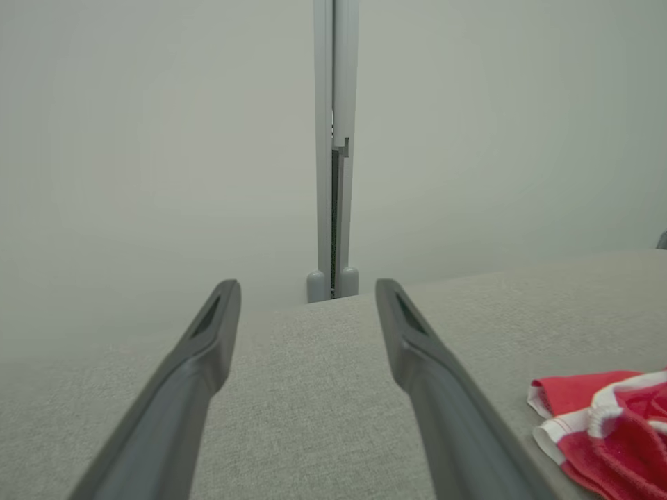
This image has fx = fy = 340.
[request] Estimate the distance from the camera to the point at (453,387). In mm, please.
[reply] around 69 mm
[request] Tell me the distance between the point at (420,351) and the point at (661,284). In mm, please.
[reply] around 521 mm
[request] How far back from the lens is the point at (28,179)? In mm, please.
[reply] around 490 mm
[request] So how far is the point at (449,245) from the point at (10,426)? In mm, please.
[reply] around 783 mm
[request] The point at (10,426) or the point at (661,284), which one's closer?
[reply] the point at (10,426)
